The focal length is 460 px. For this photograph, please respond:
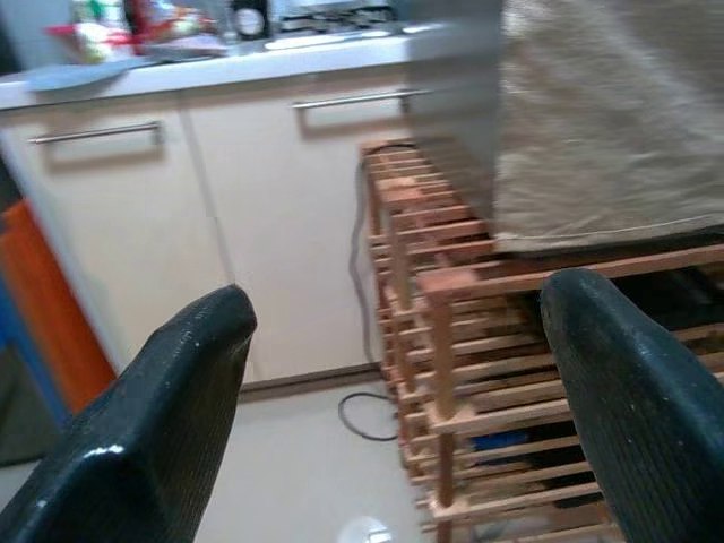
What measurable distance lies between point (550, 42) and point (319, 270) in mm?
670

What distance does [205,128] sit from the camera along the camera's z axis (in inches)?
30.93

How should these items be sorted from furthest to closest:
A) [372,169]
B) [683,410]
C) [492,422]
[372,169] → [492,422] → [683,410]

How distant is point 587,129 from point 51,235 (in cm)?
91.1

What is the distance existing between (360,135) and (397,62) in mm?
134

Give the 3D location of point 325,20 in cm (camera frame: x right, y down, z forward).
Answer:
(-8.1, -51.2, 92.3)

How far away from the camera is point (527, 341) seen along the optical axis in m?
0.611

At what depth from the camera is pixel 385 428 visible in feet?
3.327

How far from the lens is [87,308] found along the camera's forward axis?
0.934 m

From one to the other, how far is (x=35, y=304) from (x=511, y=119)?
90.5cm

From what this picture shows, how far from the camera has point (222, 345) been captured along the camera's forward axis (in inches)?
3.19

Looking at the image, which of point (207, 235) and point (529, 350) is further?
point (207, 235)

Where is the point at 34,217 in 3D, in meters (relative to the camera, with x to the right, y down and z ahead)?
(-0.606, -0.105, 0.840)

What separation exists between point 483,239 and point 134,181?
643mm

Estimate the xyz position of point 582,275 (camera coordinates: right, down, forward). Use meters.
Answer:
(0.043, 0.000, 0.092)

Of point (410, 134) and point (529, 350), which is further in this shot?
point (410, 134)

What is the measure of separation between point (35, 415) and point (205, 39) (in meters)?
0.816

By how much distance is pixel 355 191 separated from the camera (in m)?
0.865

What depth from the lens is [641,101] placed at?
350 millimetres

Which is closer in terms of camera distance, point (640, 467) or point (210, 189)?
point (640, 467)

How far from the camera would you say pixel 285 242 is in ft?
2.956

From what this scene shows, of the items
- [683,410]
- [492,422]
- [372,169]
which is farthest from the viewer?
[372,169]

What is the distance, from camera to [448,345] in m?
0.452
